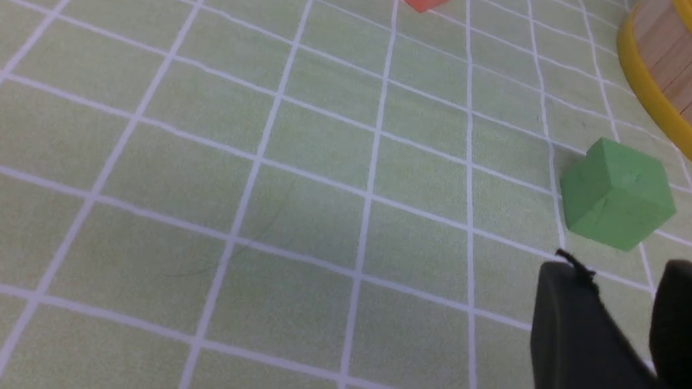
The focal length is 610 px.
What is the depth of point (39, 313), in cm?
17.7
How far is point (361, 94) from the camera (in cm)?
29.8
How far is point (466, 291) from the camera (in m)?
0.246
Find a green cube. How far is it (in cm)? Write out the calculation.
Pixel: (615, 189)
Edges: (562, 175), (671, 215)
Apparent span = sqrt((671 - 562)^2 + (215 - 175)^2) = 116 px
Physical span: about 5.4 cm
Distance from the camera = focal length * physical span / apparent span = 610 * 5.4 / 116 = 28.4 cm
